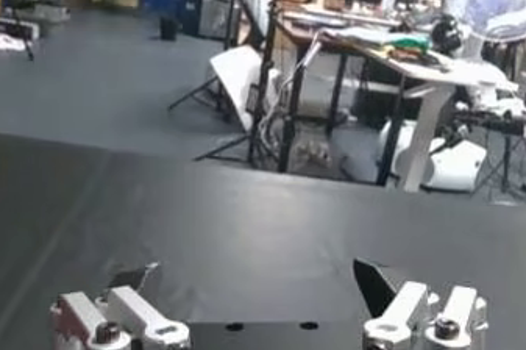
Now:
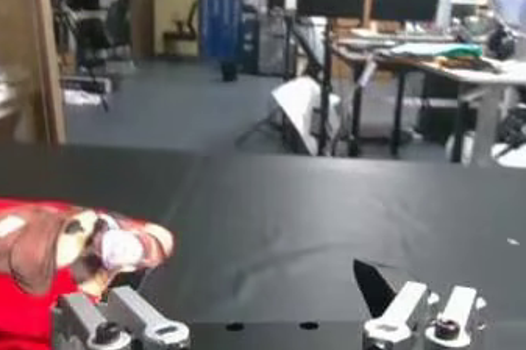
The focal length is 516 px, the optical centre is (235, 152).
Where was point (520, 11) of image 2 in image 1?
[469, 7]
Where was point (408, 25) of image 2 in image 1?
[354, 5]
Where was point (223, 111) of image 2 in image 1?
[158, 73]
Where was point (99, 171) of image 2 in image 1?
out of view
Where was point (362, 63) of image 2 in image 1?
[307, 42]
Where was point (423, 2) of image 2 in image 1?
out of view
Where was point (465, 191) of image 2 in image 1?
[420, 234]
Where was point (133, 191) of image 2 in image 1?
[0, 210]
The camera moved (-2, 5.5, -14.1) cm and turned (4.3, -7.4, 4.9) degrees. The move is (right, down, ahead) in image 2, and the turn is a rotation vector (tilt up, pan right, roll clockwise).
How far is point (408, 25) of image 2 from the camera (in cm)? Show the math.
In image 1: (354, 5)
Lens distortion: small
Without the rotation = (354, 5) rotated by (-4.3, 7.4, -4.9) degrees = (412, 29)
Disparity in x = 412 - 408 = 4 px, too small to triangulate
Depth by eye: about 386.7 cm
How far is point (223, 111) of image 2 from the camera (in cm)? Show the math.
In image 1: (158, 73)
Lens distortion: small
Without the rotation = (158, 73) rotated by (-4.3, 7.4, -4.9) degrees = (221, 117)
Disparity in y = 117 - 111 = 6 px, too small to triangulate
Depth by eye: about 446.8 cm
